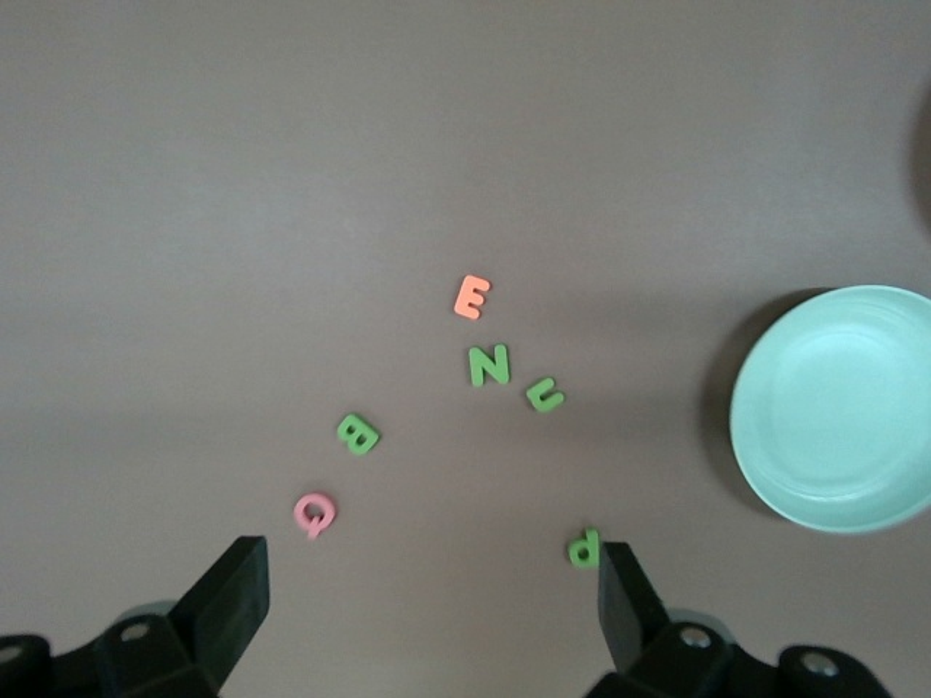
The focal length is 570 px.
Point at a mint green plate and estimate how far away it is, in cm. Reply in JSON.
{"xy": [832, 391], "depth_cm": 45.7}
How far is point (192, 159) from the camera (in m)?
0.431
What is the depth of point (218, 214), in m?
0.438
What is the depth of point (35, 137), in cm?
42.8
